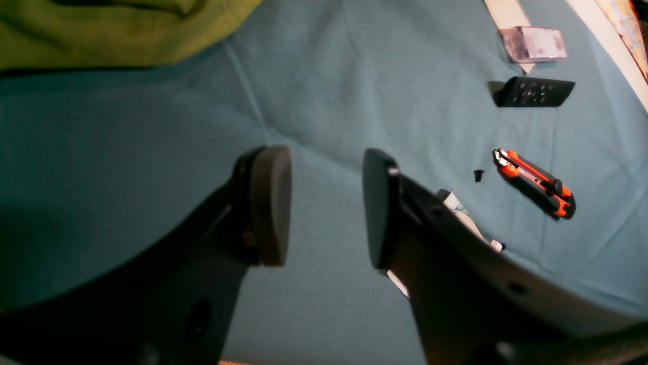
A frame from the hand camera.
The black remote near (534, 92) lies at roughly 377 mm from the camera.
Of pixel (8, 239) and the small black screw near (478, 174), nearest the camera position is pixel (8, 239).
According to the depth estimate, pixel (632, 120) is 559 mm from the camera.
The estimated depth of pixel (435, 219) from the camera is 73 mm.
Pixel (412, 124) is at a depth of 299 mm.
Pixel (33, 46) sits 156 mm from the camera.
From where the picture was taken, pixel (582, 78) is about 486 mm away.
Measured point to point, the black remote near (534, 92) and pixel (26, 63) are 514 mm apart.
